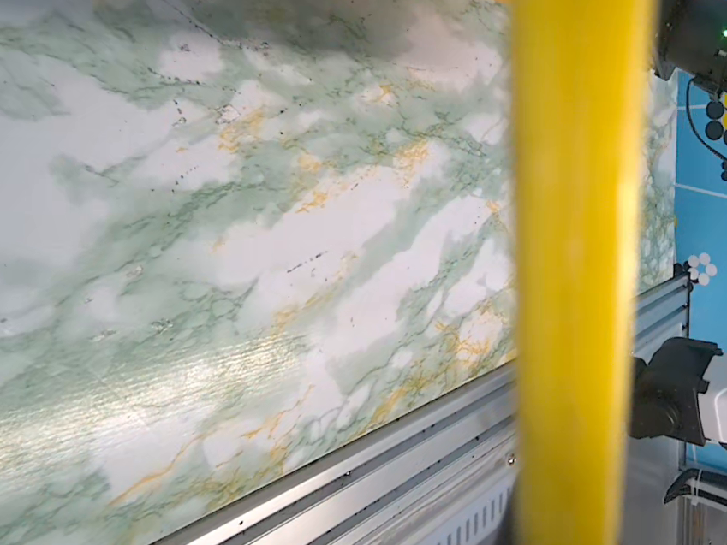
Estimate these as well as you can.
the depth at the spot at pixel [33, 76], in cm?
29.0 centimetres from the camera.

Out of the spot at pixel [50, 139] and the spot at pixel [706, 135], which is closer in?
The spot at pixel [50, 139] sits closer.

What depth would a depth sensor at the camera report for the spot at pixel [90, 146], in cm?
It's roughly 30.7 centimetres from the lens.

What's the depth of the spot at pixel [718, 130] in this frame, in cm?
Estimated at 71.3 centimetres.

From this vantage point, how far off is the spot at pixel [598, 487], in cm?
Close to 5.3 centimetres.

